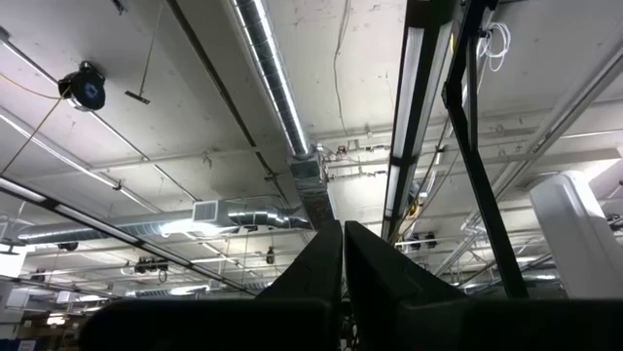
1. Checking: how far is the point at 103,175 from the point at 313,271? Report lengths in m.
4.203 meters.
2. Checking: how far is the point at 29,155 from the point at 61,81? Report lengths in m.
1.373 meters.
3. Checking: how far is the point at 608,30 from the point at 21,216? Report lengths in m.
6.265 meters.
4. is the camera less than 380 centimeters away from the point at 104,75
Yes.
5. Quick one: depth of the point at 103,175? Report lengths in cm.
353.3 centimeters.
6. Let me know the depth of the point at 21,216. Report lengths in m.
4.025 meters.
